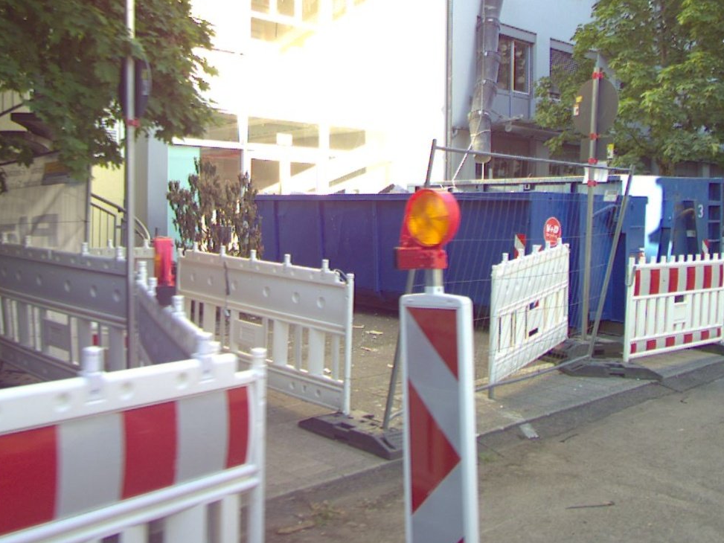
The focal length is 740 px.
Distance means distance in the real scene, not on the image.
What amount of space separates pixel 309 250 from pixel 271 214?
3.93ft

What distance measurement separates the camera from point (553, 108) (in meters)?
17.1

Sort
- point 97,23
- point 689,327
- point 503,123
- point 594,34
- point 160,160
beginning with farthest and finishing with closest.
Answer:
1. point 503,123
2. point 594,34
3. point 160,160
4. point 689,327
5. point 97,23

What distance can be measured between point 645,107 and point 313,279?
711cm

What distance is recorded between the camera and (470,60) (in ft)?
59.5

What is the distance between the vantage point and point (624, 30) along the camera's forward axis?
15.4m

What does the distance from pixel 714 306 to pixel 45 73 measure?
25.2 feet

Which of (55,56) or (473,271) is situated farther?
(473,271)

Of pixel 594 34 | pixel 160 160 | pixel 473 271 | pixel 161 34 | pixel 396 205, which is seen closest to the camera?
pixel 161 34

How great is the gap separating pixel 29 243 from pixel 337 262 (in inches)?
255

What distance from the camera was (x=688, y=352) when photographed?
898 centimetres

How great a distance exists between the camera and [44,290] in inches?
203

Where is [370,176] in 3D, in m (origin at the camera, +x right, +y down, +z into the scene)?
(0.19, -2.24, 18.37)

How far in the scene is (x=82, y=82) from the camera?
4.80 metres

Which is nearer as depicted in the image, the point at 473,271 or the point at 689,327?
the point at 689,327

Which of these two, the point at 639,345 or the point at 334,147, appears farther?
the point at 334,147

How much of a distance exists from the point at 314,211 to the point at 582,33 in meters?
7.67

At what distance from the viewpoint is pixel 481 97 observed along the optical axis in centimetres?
1745

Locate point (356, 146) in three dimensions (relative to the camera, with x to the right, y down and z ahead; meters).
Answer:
(-0.15, -3.00, 18.64)

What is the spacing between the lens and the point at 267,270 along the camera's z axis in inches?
234

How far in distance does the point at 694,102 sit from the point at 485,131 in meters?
4.03

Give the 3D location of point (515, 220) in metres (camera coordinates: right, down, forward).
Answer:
(1.79, -0.61, 9.35)

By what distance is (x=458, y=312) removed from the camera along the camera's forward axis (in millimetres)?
10985
